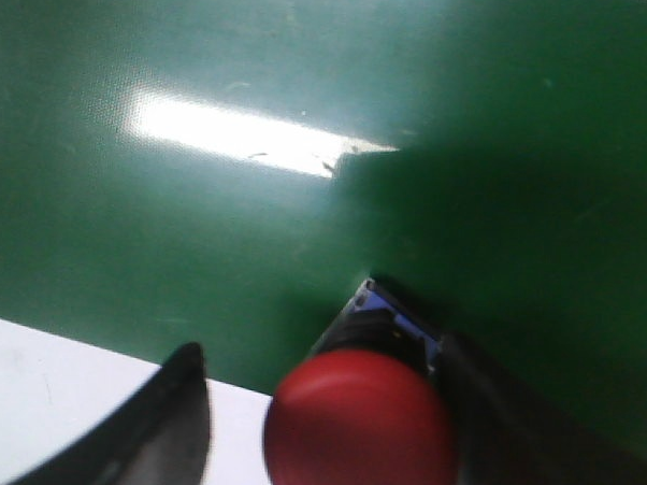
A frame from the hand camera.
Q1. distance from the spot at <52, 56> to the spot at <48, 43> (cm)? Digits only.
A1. 0.4

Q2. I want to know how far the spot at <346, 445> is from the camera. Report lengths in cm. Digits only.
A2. 9.5

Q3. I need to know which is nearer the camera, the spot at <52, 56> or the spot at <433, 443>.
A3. spot at <433, 443>

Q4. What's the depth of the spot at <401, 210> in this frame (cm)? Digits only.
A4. 16.8

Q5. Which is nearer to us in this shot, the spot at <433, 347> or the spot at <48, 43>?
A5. spot at <433, 347>

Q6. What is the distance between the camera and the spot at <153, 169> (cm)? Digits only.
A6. 17.7

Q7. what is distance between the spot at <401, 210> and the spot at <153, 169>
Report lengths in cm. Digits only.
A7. 8.4

